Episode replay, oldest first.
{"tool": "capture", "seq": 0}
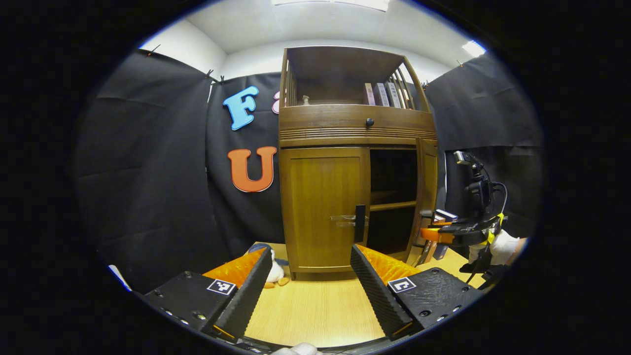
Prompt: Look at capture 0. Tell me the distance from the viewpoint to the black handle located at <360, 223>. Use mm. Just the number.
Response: 433

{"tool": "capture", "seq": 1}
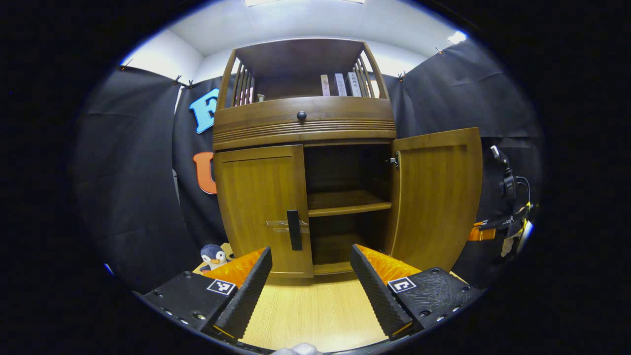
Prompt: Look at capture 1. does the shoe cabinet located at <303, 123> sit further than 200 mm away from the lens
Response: yes

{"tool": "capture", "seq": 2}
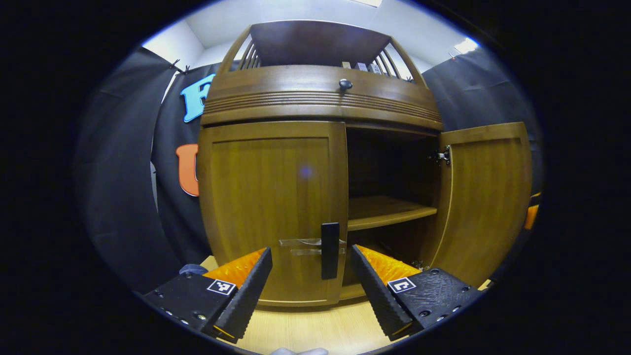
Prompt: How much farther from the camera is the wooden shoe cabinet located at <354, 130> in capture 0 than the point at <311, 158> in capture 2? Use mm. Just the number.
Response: 177

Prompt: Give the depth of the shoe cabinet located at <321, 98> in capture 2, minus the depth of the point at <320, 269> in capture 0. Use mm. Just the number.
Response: -250

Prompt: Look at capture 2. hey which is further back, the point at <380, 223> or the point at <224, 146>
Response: point at <380, 223>

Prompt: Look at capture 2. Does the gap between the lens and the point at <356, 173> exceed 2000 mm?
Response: no

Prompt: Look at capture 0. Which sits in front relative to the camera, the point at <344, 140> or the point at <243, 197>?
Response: point at <344, 140>

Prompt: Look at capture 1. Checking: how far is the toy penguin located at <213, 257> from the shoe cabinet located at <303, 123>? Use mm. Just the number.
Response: 571

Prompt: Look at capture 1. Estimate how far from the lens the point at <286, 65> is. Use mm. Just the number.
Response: 559

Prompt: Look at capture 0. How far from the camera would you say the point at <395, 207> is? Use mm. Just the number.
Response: 447

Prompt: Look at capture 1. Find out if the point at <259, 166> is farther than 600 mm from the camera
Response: no

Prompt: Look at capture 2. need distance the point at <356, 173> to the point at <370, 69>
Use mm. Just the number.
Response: 503

